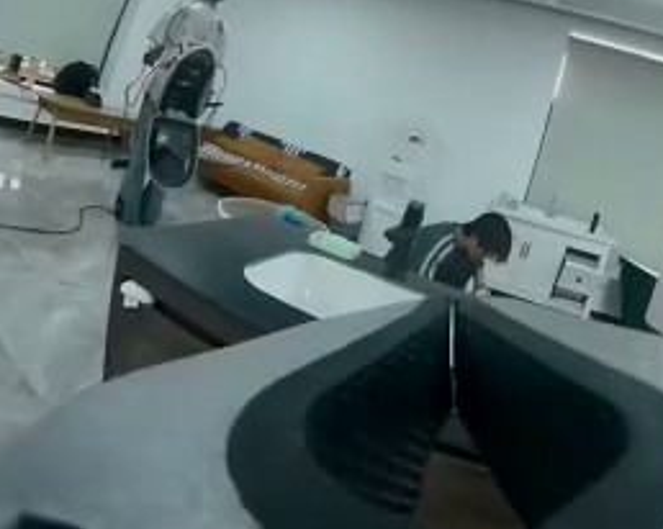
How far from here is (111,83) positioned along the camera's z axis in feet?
13.099

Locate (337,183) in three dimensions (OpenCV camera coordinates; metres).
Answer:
(0.045, -0.750, 3.720)

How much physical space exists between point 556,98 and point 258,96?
10.852 ft

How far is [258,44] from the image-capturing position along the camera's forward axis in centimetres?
419.8

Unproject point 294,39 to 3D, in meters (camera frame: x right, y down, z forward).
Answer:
(-0.546, -2.456, 3.982)

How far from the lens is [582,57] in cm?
274.5

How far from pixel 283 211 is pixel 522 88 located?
2.498 m

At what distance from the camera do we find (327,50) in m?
3.825

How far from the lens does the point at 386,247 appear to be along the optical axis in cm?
355.6

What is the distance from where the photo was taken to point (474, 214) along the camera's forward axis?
350.8cm

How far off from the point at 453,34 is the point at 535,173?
1629mm

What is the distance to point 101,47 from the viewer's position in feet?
12.497

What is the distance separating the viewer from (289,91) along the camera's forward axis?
412.7cm

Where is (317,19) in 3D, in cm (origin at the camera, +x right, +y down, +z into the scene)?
(-29.5, -265.0, 380.7)

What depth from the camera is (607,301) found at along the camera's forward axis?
297.1 cm

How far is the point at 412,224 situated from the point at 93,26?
14.722 feet
